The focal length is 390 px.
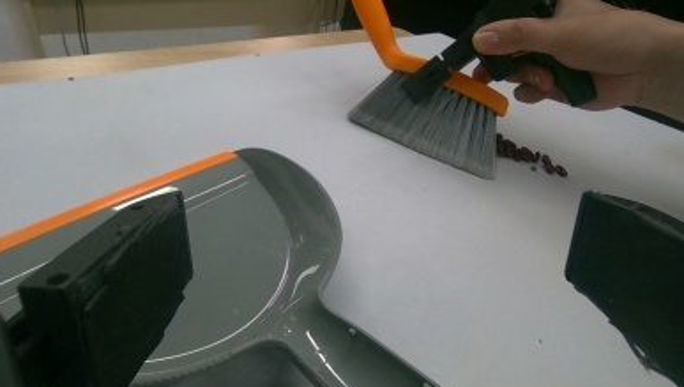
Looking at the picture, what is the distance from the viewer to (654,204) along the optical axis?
34.9 centimetres

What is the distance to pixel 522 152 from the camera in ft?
1.246

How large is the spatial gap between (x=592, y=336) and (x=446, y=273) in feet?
0.284

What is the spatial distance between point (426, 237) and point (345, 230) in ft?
0.183

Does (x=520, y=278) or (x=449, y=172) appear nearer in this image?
(x=520, y=278)

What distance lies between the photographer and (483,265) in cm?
24.7

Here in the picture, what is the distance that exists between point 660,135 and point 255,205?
535 millimetres

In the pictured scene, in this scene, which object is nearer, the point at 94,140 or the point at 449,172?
the point at 94,140

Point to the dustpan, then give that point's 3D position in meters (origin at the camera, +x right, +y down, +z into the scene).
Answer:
(255, 278), at (-0.046, 0.045, 0.205)

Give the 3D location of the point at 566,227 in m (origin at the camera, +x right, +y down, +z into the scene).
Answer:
(0.174, 0.026, 0.297)

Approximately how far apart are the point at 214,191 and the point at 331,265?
109 mm

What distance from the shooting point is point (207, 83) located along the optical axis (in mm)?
385

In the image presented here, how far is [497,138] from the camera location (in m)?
0.395

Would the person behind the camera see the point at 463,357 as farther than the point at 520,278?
No

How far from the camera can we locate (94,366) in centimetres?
5.7

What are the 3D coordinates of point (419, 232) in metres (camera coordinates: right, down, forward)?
(0.053, 0.026, 0.262)

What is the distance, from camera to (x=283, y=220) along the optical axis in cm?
24.1

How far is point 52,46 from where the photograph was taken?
4.098ft
